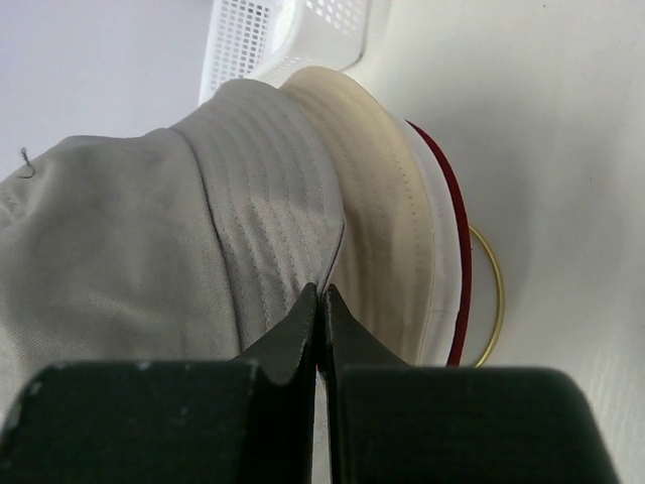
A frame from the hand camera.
Operator: In terms of depth, which comes first from the camera: the surface at (285, 320) or the surface at (454, 119)?
Robot: surface at (285, 320)
Operator: In terms of depth, which comes first from the camera: the surface at (250, 371) or the surface at (308, 357)?
Robot: surface at (250, 371)
Operator: In terms of depth, which comes first from the camera: the surface at (355, 278) or the surface at (263, 39)?
Robot: surface at (355, 278)
Operator: Depth reading at the surface at (174, 248)? Report lengths in centimetres. Leave out the unit.
Robot: 17.2
Operator: I'd like to know the distance between the surface at (308, 357) and the surface at (250, 371). Report lengths in centimetres. Leave out the unit.
Robot: 4.8
Operator: how far apart the surface at (263, 39) and the surface at (454, 119)
Report lengths in centimetres. Leave out the unit.
Robot: 48.3
